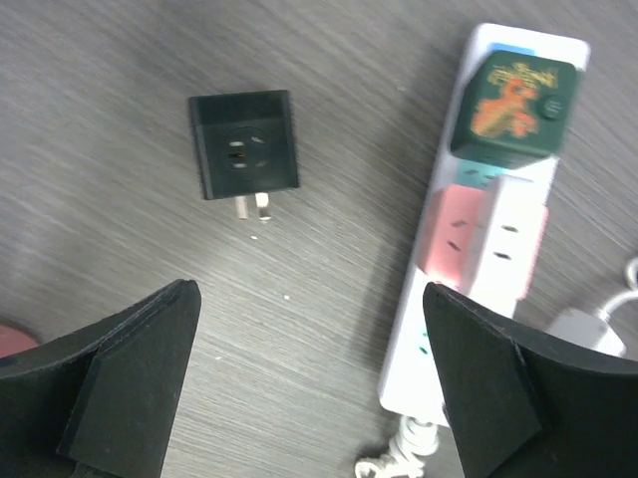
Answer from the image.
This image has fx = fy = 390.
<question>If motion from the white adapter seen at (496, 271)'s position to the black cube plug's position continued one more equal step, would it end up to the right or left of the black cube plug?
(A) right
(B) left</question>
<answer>B</answer>
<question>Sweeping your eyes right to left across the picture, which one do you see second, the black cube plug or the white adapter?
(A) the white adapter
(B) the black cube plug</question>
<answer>B</answer>
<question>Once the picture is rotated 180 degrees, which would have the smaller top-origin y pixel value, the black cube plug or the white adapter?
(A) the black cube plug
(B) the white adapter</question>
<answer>B</answer>
